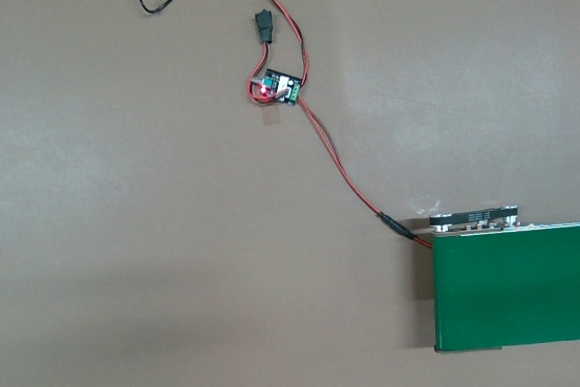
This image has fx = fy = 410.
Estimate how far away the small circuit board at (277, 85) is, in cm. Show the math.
True size ~ 5.0 cm
Opposite edges: (262, 81), (298, 92)
Apparent size = sqrt((298 - 262)**2 + (92 - 81)**2) = 38 px
Distance = focal length * true size / apparent size = 410 * 5.0 / 38 = 53.9 cm
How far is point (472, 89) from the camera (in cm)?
53.5
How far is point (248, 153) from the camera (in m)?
0.554
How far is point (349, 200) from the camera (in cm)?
56.0
